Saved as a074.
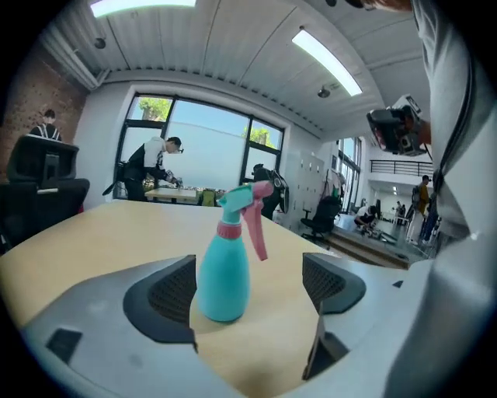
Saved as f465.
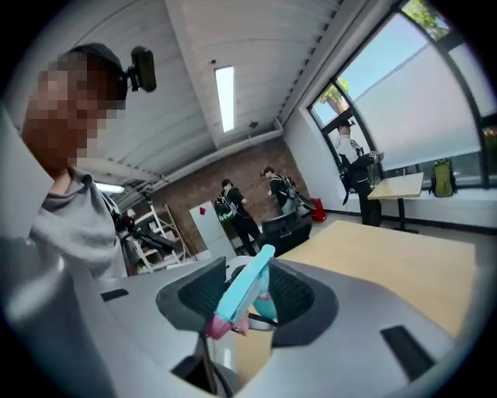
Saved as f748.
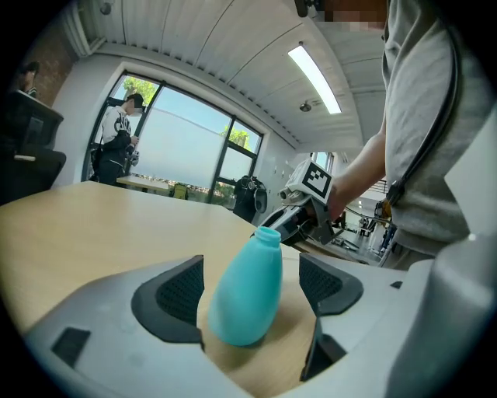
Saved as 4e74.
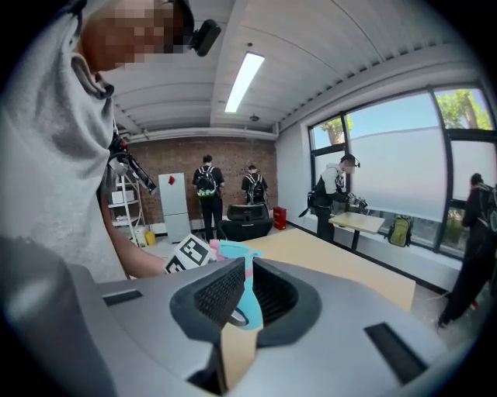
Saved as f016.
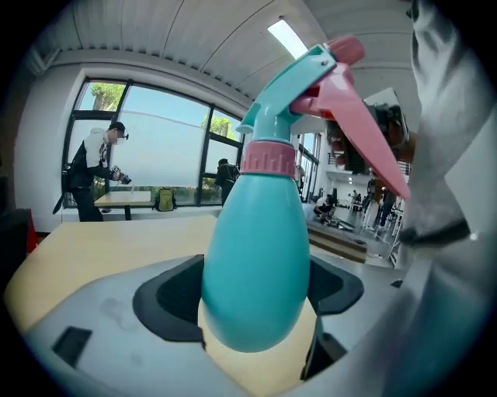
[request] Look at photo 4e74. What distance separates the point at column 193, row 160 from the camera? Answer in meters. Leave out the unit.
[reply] 2.75
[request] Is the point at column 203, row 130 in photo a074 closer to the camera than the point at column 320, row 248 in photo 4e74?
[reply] no
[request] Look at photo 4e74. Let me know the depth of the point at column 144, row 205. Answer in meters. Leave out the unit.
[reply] 2.44
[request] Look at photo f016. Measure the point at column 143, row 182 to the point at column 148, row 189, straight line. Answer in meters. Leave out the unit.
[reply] 0.15
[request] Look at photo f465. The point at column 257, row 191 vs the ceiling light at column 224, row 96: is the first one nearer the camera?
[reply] no
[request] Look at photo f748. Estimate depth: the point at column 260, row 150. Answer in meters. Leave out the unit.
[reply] 3.02
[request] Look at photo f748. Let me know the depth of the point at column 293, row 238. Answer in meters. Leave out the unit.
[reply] 0.24
